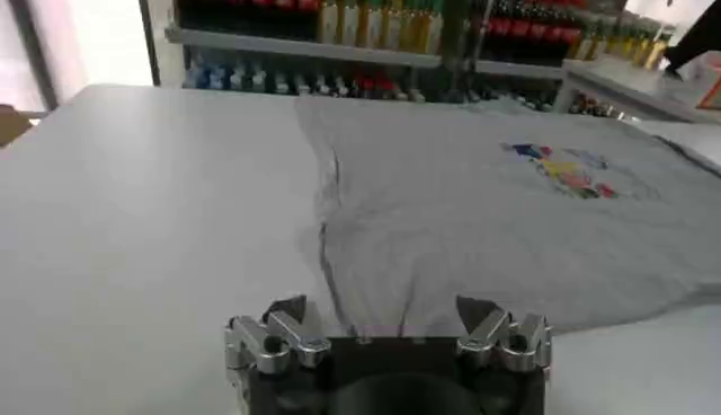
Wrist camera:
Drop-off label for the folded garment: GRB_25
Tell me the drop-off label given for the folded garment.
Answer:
The drop-off label for the folded garment is GRB_25.
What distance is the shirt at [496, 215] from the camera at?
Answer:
34.4 cm.
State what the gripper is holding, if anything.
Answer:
Nothing; it looks empty
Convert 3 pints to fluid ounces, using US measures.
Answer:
48 US fluid ounces
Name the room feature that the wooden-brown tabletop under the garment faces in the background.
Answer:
The tabletop is white, not brown; shelves of bottles are behind it
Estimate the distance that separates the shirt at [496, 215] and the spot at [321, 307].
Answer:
19.7 cm.
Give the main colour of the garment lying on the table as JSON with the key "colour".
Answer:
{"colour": "grey"}
